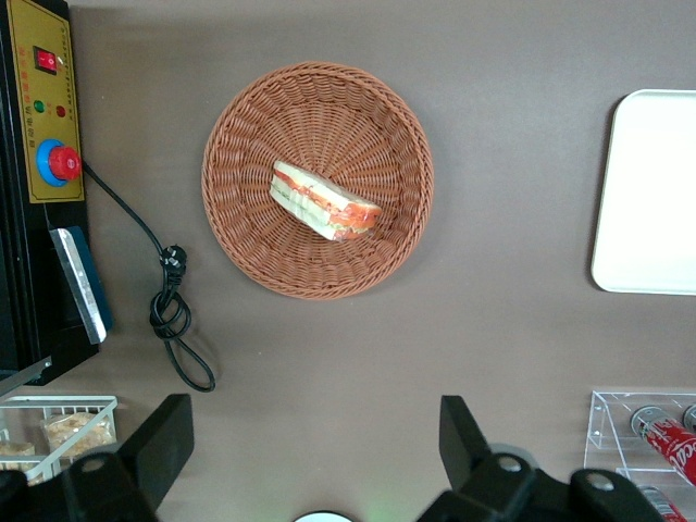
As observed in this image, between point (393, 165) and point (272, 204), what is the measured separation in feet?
0.565

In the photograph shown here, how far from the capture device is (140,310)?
63.3 cm

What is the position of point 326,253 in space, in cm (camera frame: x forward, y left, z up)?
(58.6, 3.4, 1.8)

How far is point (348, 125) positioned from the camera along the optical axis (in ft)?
1.809

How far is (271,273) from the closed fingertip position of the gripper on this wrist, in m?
0.415

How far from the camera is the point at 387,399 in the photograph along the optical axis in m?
0.640

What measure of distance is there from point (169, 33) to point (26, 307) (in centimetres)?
39.0

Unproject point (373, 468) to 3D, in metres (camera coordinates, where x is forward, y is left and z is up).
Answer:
(0.664, -0.036, -0.318)

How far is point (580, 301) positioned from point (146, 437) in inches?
24.11

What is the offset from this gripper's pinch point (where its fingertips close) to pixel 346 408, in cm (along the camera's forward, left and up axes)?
(48.3, -0.5, -16.5)

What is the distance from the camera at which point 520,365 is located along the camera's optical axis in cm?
61.9

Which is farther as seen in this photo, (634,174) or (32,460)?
(32,460)

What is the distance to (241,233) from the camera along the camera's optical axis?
1.877 ft

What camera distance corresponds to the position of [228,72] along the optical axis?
562mm

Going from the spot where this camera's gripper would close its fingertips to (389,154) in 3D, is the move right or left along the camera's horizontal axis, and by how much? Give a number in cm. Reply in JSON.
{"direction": "right", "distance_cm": 6.3}

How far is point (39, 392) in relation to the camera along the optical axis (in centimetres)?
66.6

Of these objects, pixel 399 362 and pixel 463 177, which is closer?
pixel 463 177

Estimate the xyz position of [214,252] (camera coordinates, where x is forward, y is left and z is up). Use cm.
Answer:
(61.0, 19.7, 2.0)

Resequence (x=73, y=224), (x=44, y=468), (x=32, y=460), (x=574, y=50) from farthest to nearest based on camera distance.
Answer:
(x=32, y=460)
(x=73, y=224)
(x=574, y=50)
(x=44, y=468)

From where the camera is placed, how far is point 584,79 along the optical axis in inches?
21.27

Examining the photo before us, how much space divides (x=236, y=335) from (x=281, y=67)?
14.79 inches

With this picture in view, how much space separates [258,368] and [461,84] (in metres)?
0.495

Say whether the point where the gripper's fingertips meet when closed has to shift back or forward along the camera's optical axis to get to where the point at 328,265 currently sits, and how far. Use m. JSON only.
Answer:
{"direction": "forward", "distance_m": 0.421}

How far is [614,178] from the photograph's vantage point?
1.831 ft

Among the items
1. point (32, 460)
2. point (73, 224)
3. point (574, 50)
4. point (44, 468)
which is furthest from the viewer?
point (32, 460)

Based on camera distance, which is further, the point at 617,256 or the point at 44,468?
the point at 617,256

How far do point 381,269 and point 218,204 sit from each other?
22.9cm
